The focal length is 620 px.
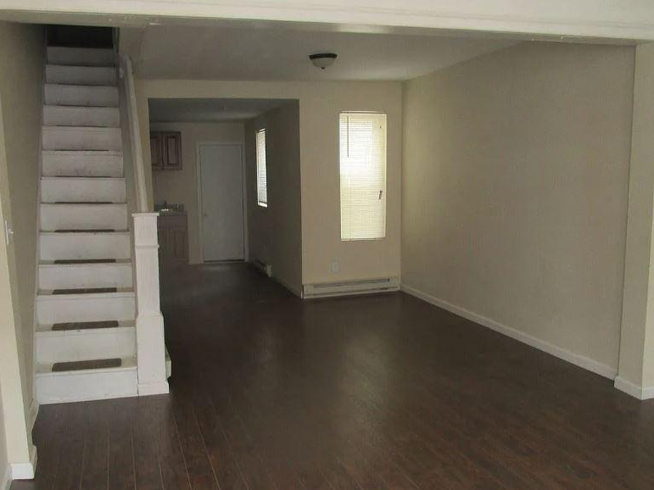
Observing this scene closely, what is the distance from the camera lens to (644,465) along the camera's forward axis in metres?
3.14

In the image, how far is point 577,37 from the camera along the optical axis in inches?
144

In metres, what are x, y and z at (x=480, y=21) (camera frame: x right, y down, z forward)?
(0.80, -1.18, 3.36)

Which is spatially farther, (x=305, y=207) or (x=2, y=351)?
(x=305, y=207)

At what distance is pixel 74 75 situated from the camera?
606 centimetres

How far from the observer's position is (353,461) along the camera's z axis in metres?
3.17

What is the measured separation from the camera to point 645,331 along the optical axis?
4.00 metres

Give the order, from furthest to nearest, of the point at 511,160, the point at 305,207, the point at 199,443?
the point at 305,207
the point at 511,160
the point at 199,443

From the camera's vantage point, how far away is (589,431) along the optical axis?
11.6 feet

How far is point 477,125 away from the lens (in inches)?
229

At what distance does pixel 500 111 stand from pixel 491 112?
0.43 ft

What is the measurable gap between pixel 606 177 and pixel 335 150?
3355 mm

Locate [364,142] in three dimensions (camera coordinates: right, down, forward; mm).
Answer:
(428, -1186, 7296)

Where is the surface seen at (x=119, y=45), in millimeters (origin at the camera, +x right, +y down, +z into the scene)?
(-1660, -1593, 4921)

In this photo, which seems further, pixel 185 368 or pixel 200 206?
pixel 200 206

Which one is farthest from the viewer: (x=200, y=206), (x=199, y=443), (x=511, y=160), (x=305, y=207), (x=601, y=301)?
(x=200, y=206)

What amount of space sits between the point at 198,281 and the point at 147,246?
14.8ft

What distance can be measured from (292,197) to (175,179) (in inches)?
124

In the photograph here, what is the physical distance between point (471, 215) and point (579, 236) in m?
1.47

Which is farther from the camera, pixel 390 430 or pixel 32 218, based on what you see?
pixel 32 218

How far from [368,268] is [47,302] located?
4.03m

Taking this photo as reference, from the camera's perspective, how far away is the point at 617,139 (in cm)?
430

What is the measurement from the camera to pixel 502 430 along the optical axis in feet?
11.7
